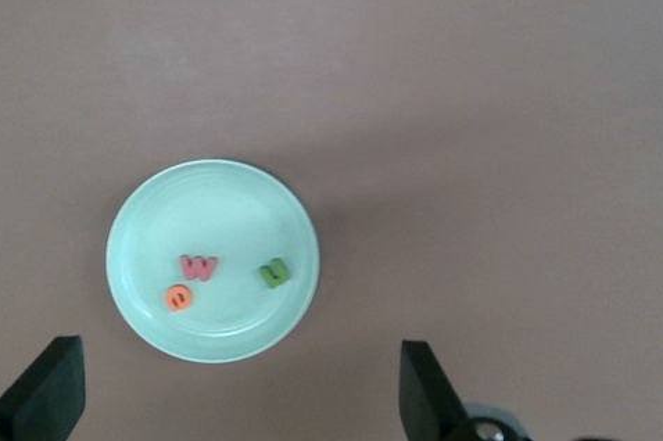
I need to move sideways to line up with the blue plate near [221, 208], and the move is 45 mm to the left.
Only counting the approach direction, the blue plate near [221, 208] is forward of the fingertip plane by 356 mm.
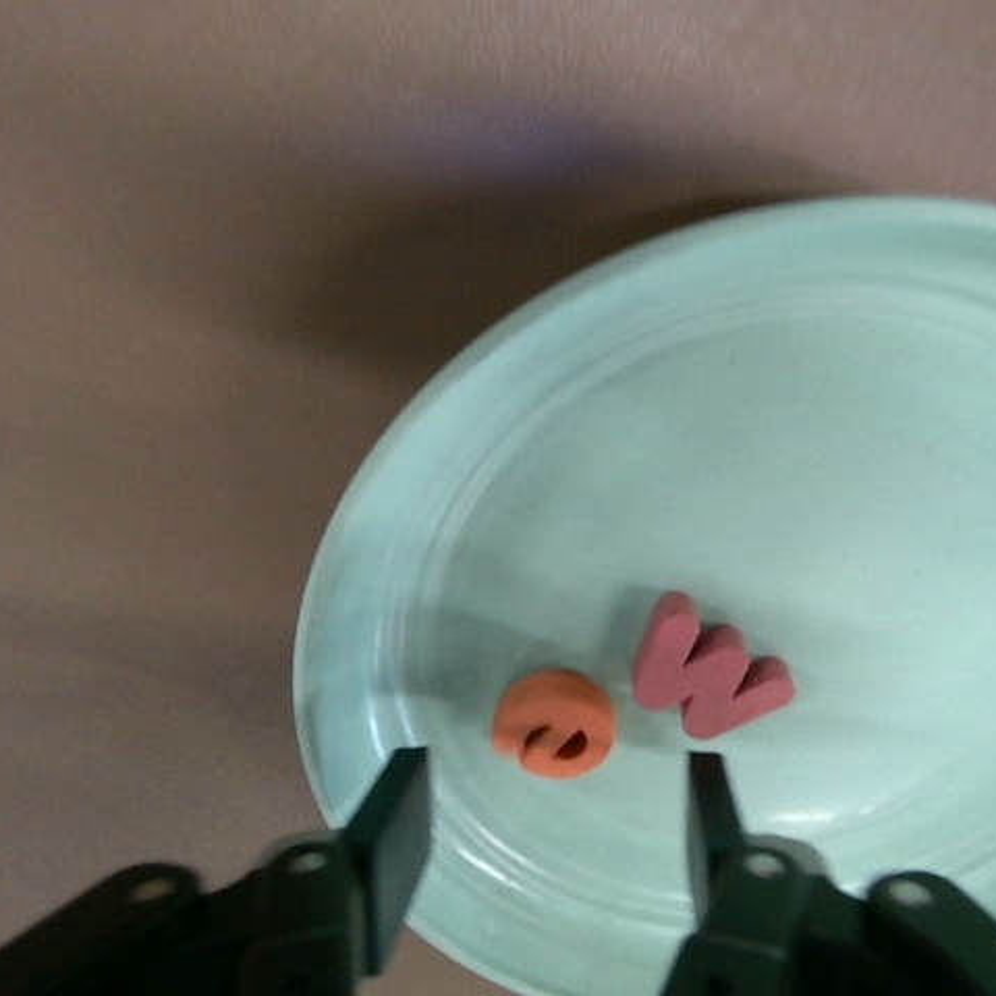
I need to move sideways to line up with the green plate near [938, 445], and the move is 74 mm to the right.
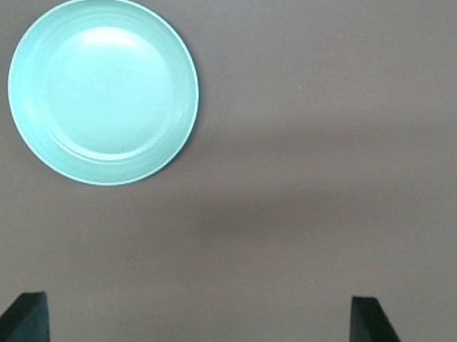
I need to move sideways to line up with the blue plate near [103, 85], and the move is 129 mm to the left.
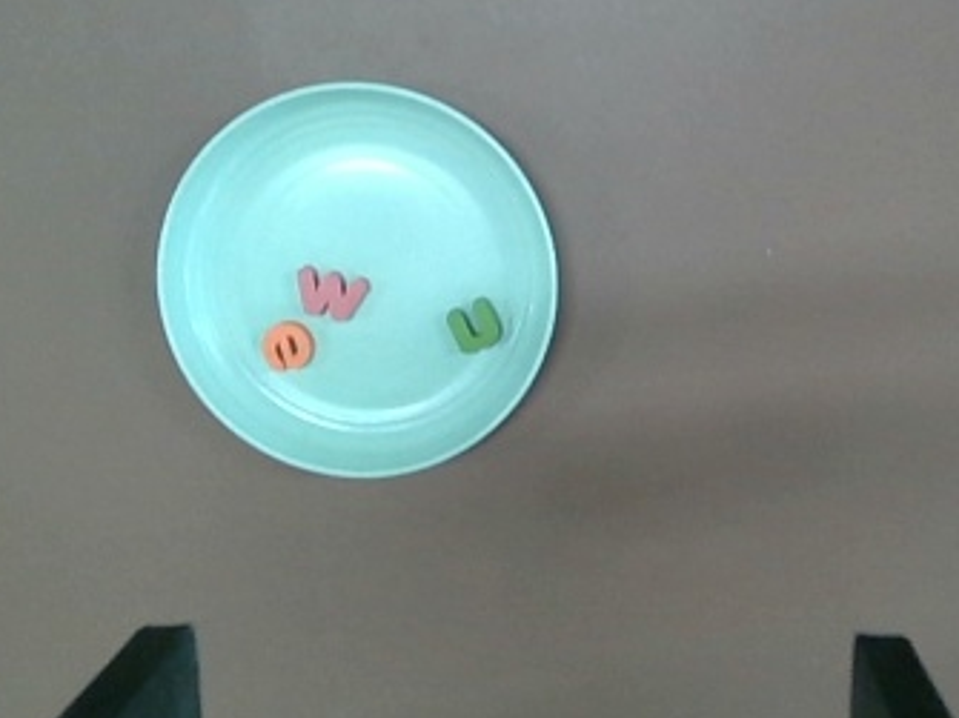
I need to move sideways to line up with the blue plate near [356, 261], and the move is 114 mm to the left.
